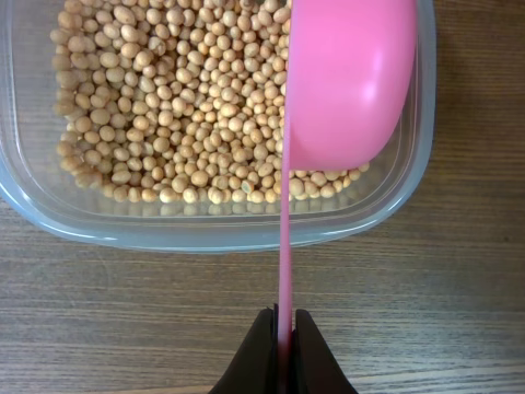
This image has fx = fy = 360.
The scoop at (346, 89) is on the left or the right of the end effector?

Right.

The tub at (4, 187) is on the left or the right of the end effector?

Left.

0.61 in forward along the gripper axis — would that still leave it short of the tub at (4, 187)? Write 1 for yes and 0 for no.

1

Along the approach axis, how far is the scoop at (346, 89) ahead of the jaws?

Around 25 mm.

